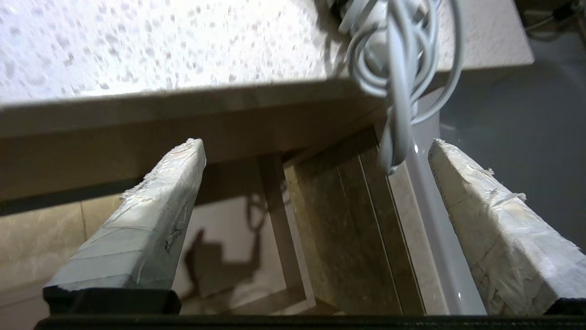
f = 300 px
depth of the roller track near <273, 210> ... not in this picture
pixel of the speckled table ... <160, 46>
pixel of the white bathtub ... no white bathtub in this image
